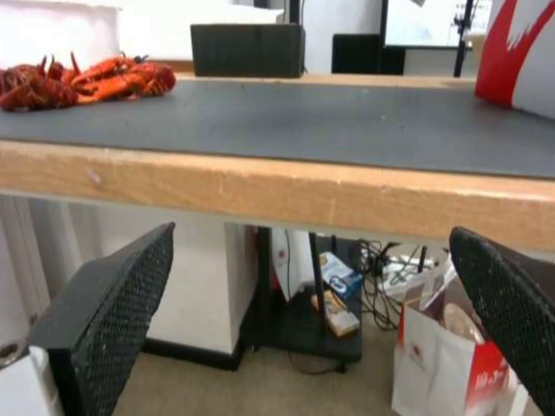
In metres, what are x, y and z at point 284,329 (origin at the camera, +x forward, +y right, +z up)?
(1.177, 0.024, -0.327)

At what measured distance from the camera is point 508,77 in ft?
1.160

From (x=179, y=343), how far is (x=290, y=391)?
410 mm

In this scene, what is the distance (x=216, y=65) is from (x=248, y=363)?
783mm

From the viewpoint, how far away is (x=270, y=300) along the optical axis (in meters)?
1.201

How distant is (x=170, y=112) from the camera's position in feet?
1.106

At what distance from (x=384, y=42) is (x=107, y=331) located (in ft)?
8.452

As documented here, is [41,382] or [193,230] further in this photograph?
[193,230]

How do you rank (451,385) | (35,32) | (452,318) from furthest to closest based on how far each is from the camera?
1. (452,318)
2. (451,385)
3. (35,32)

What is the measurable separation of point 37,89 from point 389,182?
1.143 feet

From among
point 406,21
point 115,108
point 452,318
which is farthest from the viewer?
point 406,21

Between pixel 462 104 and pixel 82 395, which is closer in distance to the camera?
pixel 82 395

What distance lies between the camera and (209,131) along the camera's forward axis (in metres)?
0.260

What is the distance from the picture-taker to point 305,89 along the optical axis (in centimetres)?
50.0

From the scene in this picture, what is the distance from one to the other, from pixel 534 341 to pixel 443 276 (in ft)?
3.606

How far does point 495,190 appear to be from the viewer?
0.523 ft

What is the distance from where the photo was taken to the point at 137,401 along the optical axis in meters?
1.044

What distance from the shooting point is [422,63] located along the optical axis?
257.6 cm

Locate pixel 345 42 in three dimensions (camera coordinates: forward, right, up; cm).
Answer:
(263.0, 53.4, 98.3)

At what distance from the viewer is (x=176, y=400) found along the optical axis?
104.2cm

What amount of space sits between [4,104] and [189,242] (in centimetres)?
72.4

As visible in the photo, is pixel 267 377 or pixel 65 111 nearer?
pixel 65 111

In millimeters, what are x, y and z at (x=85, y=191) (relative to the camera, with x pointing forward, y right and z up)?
(221, -128, 8)
